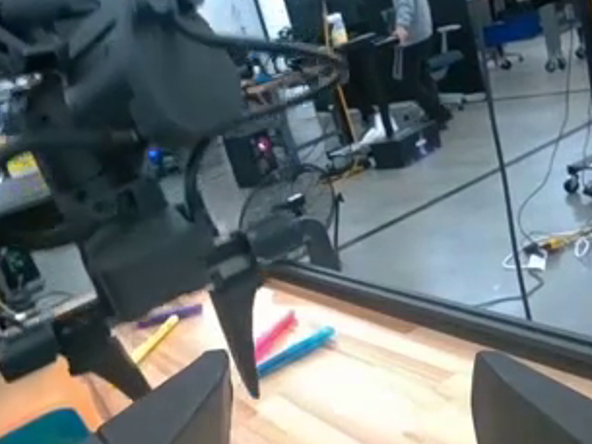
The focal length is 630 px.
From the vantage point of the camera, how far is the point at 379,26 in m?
4.448

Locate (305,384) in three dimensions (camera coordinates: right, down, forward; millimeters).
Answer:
(8, 130, 490)

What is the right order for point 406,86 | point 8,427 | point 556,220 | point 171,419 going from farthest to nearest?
point 406,86 > point 556,220 > point 8,427 > point 171,419

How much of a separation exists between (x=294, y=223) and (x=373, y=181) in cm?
405.8

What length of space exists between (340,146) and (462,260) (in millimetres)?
2473

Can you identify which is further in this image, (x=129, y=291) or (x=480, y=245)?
(x=480, y=245)

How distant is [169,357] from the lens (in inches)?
24.24

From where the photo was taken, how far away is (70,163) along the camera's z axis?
0.331m

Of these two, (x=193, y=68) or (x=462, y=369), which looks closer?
(x=193, y=68)

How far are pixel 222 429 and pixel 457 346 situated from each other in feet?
1.369

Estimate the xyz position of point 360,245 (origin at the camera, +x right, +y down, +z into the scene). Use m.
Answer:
(0.330, 0.125, 3.242)

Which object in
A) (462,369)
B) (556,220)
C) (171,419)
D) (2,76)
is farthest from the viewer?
(556,220)

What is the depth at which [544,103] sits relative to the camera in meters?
4.539

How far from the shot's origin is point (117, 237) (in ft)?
1.067

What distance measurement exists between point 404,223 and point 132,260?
3126 mm

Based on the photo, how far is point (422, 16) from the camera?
4225 mm

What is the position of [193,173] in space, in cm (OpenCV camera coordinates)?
(-5.0, -2.3, 31.0)

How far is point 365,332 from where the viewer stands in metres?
0.545

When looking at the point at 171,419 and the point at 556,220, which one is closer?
the point at 171,419

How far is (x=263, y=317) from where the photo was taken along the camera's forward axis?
25.34 inches

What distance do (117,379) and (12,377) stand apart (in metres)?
0.054

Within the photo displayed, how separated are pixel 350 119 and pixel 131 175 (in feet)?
15.238

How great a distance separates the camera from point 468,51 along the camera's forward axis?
442.8cm
